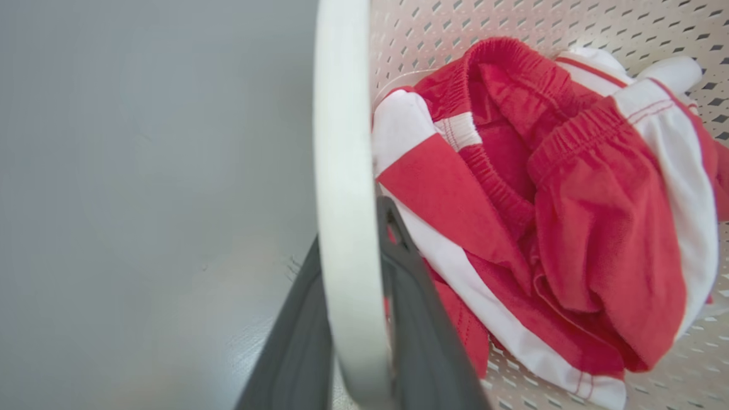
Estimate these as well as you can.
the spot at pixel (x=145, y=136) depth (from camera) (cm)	18
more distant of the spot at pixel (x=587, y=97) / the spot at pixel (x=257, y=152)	spot at pixel (x=257, y=152)
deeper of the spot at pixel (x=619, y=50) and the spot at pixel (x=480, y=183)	spot at pixel (x=619, y=50)
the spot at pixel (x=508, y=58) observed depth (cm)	15
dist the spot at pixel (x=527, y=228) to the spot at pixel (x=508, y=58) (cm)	8
